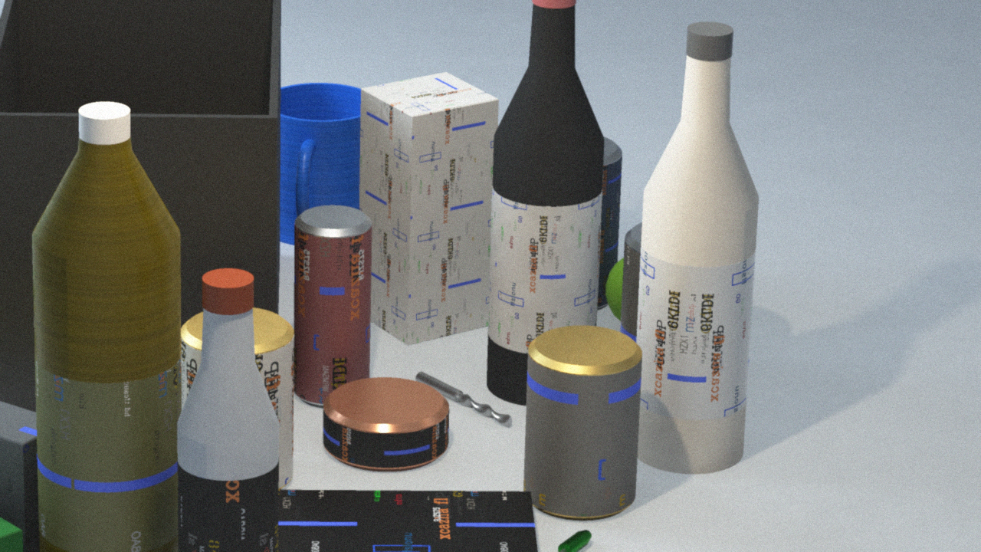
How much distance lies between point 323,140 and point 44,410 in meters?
0.61

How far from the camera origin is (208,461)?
202.6 centimetres

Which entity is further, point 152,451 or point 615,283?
point 615,283

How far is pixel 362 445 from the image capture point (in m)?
2.30

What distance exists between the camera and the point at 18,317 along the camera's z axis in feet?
7.70

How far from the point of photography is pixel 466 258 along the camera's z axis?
2.51 m

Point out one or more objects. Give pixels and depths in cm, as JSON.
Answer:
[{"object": "box", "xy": [428, 204], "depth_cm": 247.4}, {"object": "bottle", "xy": [228, 432], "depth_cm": 202.0}]

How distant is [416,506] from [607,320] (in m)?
0.38

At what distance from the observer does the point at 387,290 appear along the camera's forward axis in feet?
8.25

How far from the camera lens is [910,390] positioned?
8.064 ft

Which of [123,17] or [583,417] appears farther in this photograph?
[123,17]

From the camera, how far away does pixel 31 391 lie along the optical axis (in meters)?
2.37

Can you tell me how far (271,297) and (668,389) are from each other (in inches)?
10.94

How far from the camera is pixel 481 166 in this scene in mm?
2490

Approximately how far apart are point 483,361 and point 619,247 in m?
0.25

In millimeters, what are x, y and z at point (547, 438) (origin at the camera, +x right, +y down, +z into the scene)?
(37, 105, 2233)

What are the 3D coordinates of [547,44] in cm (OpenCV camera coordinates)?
(3.9, -15.6, 233.7)

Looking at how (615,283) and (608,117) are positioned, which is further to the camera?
(608,117)
